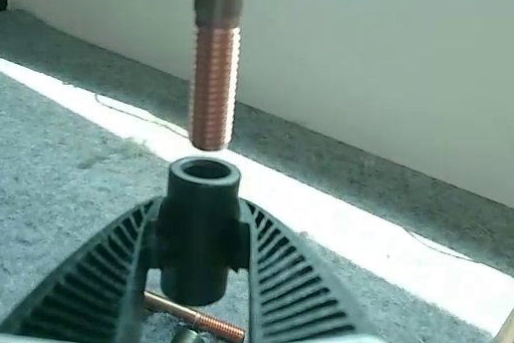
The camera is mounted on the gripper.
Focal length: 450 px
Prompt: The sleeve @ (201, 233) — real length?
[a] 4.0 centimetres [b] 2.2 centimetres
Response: [a] 4.0 centimetres

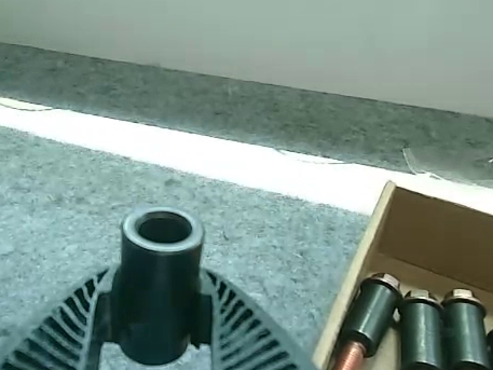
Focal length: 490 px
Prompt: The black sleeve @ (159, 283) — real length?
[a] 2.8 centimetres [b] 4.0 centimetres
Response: [b] 4.0 centimetres

